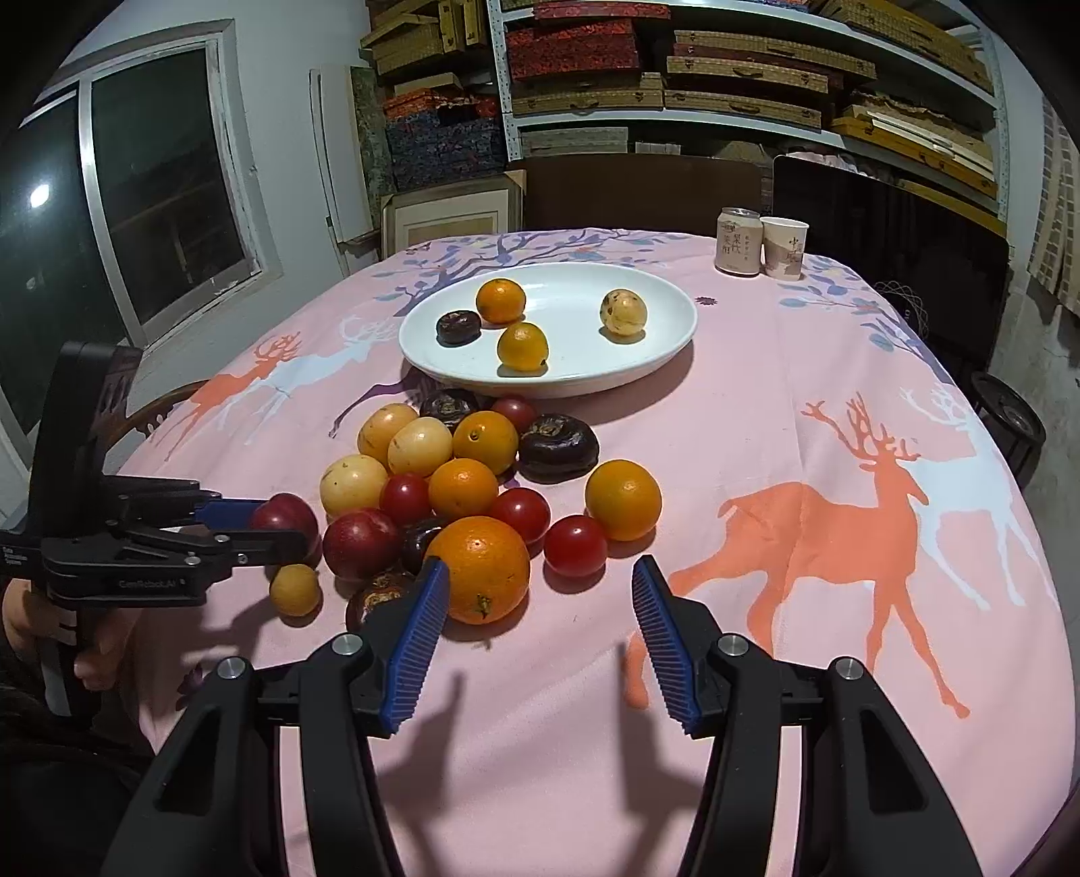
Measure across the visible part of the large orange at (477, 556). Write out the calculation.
Physical size ≈ 4.4 cm
Edge pixels: (462, 519), (502, 617)
Size in pixels = √((502 − 462)² + (617 − 519)²) = 106 px
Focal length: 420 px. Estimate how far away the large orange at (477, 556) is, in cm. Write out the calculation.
Distance = focal length × physical size / size in pixels = 420 × 4.4 / 106 = 17.4 cm
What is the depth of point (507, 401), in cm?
25.9
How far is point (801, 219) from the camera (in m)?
0.939
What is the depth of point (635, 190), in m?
1.168
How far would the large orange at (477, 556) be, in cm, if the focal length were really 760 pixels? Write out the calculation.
Distance = focal length × physical size / size in pixels = 760 × 4.4 / 106 = 31.5 cm
